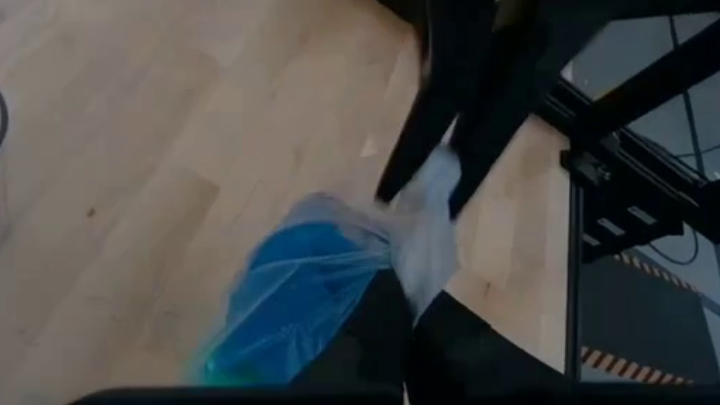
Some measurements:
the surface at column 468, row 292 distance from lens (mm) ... 387
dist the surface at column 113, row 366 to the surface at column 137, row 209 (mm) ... 94
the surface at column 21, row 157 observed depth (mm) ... 265
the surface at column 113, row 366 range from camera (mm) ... 243
